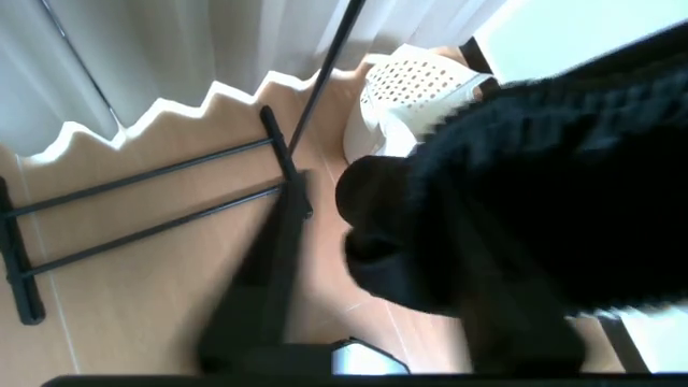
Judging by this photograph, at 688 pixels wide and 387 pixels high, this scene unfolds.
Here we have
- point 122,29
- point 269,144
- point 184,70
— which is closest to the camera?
point 122,29

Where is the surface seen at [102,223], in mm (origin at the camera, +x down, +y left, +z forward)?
(81, 694, 1004)

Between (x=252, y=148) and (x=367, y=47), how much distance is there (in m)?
0.572

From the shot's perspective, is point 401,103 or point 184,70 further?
point 401,103

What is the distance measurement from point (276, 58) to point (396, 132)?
1.764 ft

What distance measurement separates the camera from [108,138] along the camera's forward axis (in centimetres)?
106.1

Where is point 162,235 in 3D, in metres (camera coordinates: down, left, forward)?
(0.123, 0.539, 1.044)

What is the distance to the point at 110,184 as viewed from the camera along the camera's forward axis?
1.033 m

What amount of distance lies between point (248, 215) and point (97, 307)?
47.6 centimetres

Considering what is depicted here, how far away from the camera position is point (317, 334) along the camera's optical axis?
108.7cm

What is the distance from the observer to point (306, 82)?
135.2 cm

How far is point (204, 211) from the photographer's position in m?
1.095

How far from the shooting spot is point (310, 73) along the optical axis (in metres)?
1.315

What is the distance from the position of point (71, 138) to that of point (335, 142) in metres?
0.841

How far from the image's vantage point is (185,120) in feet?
3.853

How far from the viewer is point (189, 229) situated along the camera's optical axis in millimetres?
1074

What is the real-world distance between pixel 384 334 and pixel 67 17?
1170mm

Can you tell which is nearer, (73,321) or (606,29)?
(73,321)

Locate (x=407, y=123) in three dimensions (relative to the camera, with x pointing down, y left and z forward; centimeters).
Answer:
(-29.0, -26.2, 141.7)

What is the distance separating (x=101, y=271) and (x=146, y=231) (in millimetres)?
154

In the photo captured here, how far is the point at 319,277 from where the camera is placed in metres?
1.141

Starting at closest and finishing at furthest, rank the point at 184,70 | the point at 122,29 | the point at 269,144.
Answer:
the point at 122,29 < the point at 184,70 < the point at 269,144
